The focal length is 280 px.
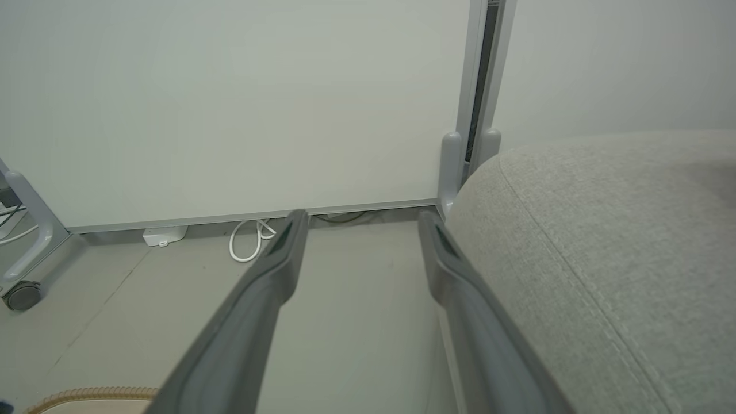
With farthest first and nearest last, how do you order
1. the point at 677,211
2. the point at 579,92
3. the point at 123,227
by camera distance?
the point at 123,227, the point at 579,92, the point at 677,211

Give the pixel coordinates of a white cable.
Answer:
(246, 241)

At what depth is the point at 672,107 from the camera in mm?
543

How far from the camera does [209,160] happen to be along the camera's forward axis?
57.7 cm

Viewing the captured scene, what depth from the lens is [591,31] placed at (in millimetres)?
462

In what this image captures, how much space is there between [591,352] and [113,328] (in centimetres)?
73.1

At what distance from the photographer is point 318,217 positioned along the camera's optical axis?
751 mm

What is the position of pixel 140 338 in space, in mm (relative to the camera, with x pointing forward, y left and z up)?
(501, 419, -247)

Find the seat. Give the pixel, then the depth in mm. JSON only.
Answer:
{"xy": [604, 230], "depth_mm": 171}

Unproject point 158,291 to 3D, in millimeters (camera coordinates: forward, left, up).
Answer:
(587, 446, -185)

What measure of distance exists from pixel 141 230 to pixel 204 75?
1.763 ft

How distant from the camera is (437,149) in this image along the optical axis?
0.589 meters

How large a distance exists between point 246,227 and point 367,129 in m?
0.424

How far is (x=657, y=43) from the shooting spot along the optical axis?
0.472 metres

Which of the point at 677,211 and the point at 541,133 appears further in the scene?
the point at 541,133

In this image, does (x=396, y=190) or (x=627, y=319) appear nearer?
(x=627, y=319)

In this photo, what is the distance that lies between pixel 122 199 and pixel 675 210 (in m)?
0.878

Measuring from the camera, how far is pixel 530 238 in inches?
7.84

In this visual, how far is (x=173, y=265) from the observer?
0.645 m
